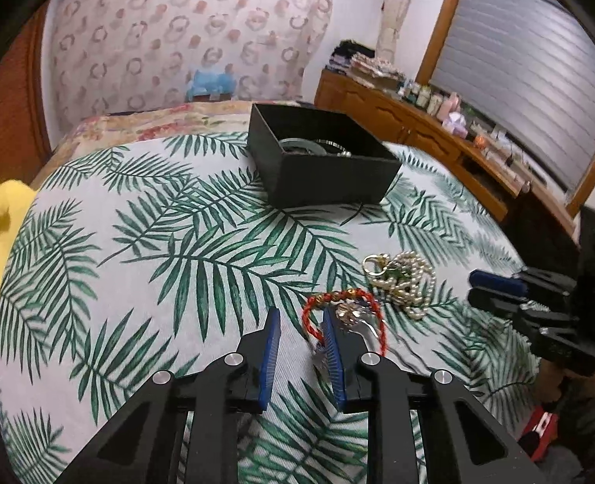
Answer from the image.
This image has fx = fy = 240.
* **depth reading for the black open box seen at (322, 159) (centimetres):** 19
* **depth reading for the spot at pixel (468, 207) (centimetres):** 33
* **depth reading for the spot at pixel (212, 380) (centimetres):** 6
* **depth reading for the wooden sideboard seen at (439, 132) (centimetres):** 108
